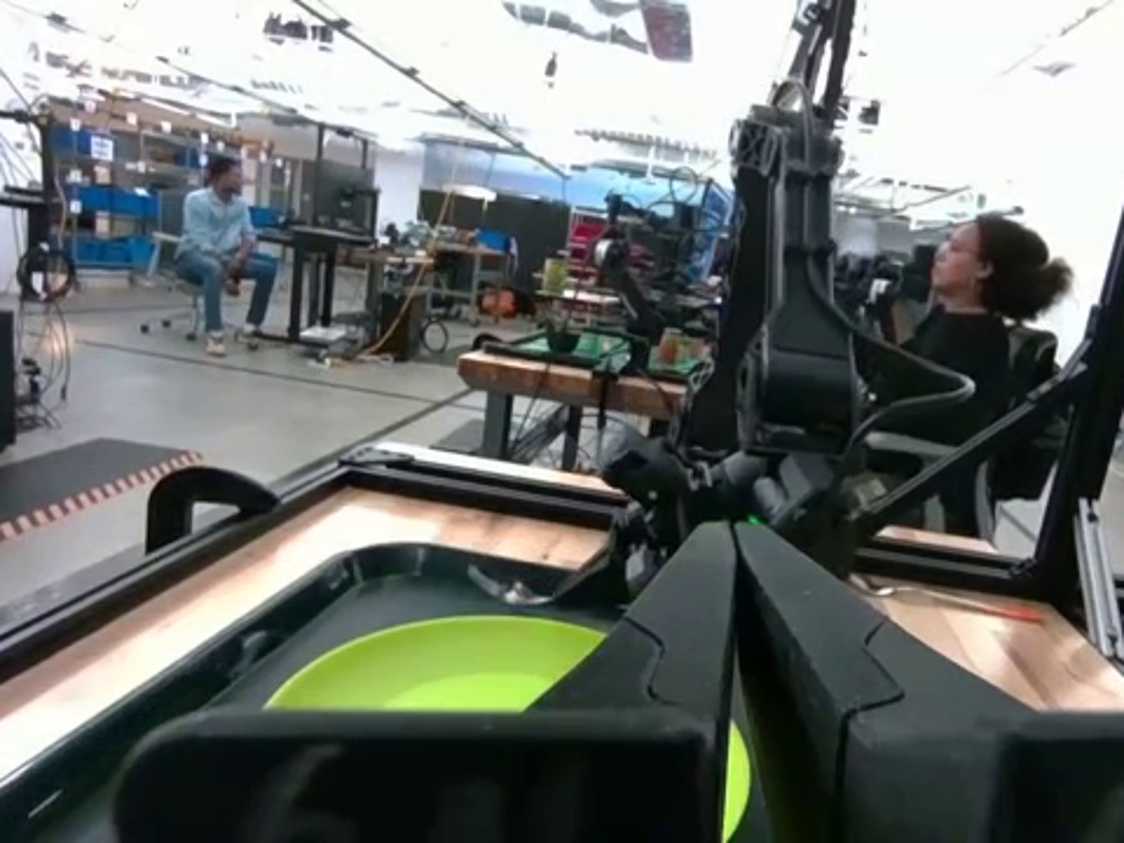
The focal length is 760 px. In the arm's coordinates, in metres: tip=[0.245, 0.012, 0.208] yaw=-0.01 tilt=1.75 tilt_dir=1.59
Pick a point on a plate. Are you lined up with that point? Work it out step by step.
Plate: at (434, 668)
Spot straight below the gripper: below the picture
Error right in the picture ≈ -0.128 m
Error up in the picture ≈ 0.327 m
Picture right, in the arm's axes = (cos(yaw), sin(yaw)) = (cos(-0.01), sin(-0.01)) = (1.000, -0.010)
Picture up, in the arm's axes = (-sin(yaw), cos(yaw)) = (0.010, 1.000)
Move = error right × picture right + error up × picture up = -0.128 × (1.000, -0.010) + 0.327 × (0.010, 1.000) = (-0.125, 0.328) m
Target = tip + move = (0.245, 0.012) + (-0.125, 0.328) = (0.120, 0.340) m
Distance to move = √((-0.125)² + 0.328²) = 0.351 m
Lined up (within 0.02 m)? 0.351 ≥ 0.02, so no
